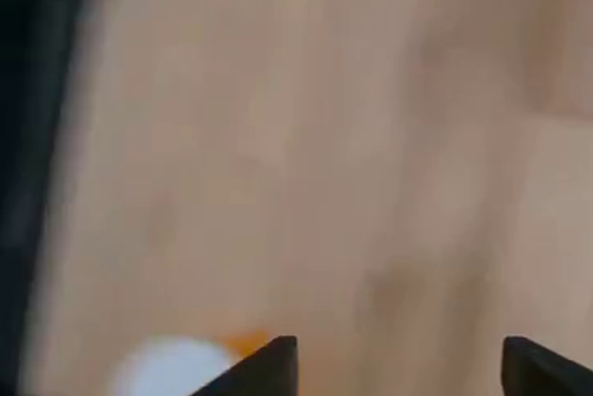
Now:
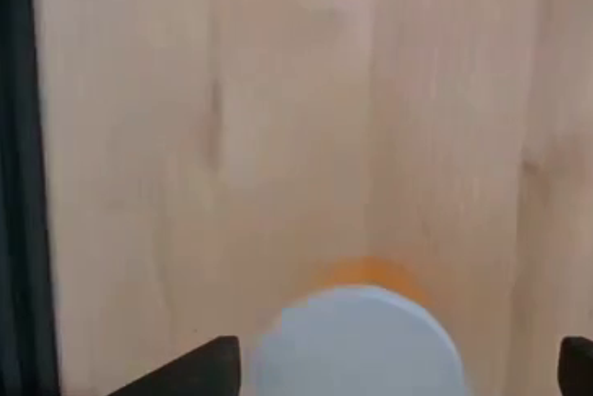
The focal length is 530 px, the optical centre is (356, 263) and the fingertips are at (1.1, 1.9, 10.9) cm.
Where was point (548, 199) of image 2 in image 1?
[381, 306]
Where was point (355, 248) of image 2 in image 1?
[245, 326]
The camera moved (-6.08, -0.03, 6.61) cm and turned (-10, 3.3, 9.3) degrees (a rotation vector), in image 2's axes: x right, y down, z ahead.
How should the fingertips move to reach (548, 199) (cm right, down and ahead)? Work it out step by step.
Match in image 1: (381, 306)
Lens distortion: small
Corrected for the turn = (381, 306) rotated by (10, -3.3, -9.3) degrees = (350, 212)
Shift in x = 350 − 548 = -198 px
Pixels from centre = 350 − 356 = -6 px
Depth = (focal length × move right − pixels from centre × move ahead) ÷ shift = (530 × (-6.08) − (-6) × 6.61) ÷ (-198) = (-3222.4 − (-39.66)) ÷ (-198) = -3182.74 ÷ (-198) = 16.1 cm
Right of the camera = (x − centre x) × depth ÷ focal length = (548 − 356) × 16.1 ÷ 530 = 5.8 cm
Down from the camera = (y − centre y) × depth ÷ focal length = (199 − 263) × 16.1 ÷ 530 = -1.9 cm
From the fingertips = (right, down, depth) − fingertips = (5.8, -1.9, 16.1) − (1.1, 1.9, 10.9) = (4.7, -3.8, 5.2) cm
Is that point where the fingertips would close? no
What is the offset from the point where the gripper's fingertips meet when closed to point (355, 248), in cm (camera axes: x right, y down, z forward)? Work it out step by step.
Match in image 1: (245, 326)
Lens distortion: small
Corrected for the turn = (245, 326) rotated by (10, -3.3, -9.3) degrees = (218, 253)
Shift in x = 218 − 355 = -137 px
Pixels from centre = 218 − 356 = -138 px
Depth = (focal length × move right − pixels from centre × move ahead) ÷ shift = (530 × (-6.08) − (-138) × 6.61) ÷ (-137) = (-3222.4 − (-912.18)) ÷ (-137) = -2310.22 ÷ (-137) = 16.9 cm
Right of the camera = (x − centre x) × depth ÷ focal length = (355 − 356) × 16.9 ÷ 530 = 0.0 cm
Down from the camera = (y − centre y) × depth ÷ focal length = (248 − 263) × 16.9 ÷ 530 = -0.5 cm
From the fingertips = (right, down, depth) − fingertips = (0.0, -0.5, 16.9) − (1.1, 1.9, 10.9) = (-1.1, -2.4, 6.0) cm
Is that point where the fingertips would close? no
